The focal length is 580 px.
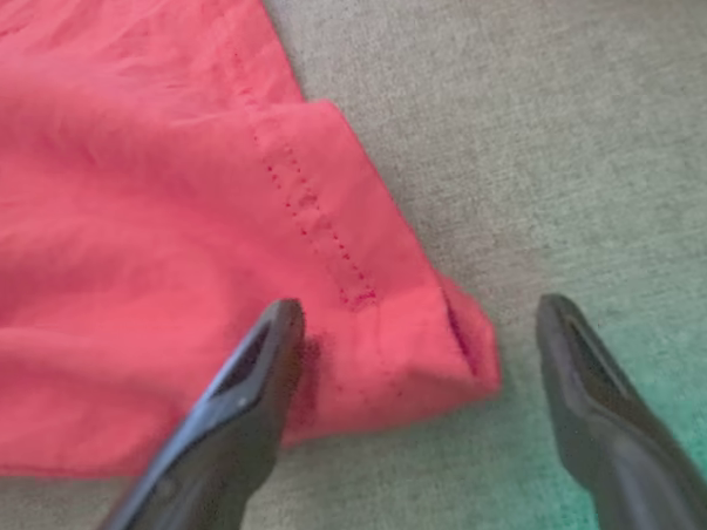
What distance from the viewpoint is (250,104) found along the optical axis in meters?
0.146

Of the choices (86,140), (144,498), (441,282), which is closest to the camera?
(144,498)

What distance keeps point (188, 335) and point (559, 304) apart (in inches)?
2.80

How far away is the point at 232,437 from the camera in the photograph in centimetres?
8.0

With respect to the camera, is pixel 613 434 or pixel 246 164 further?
pixel 246 164

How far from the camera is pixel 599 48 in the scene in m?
0.122

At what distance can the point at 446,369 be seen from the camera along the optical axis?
0.093m

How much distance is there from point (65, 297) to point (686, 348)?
5.04 inches

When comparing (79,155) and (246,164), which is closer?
(246,164)

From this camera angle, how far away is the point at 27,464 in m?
0.118

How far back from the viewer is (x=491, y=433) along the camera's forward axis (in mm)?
97

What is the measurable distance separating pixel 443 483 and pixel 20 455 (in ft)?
0.276

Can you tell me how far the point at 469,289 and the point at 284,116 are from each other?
0.052 metres

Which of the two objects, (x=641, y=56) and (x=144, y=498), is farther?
(x=641, y=56)

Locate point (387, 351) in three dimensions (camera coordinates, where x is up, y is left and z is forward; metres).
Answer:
(-0.015, -0.006, 0.100)

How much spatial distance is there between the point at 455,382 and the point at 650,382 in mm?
32

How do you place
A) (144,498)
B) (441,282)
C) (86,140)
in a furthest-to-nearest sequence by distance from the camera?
(86,140), (441,282), (144,498)

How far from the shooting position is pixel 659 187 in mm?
103

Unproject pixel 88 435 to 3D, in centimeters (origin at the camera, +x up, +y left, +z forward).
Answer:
(-3.4, 5.2, 11.8)

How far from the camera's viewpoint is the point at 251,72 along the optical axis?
6.03 inches

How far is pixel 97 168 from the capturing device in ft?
0.478

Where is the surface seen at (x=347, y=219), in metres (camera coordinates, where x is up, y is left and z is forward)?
(0.009, 0.001, 0.111)

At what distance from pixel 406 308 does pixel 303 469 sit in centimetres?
3.5
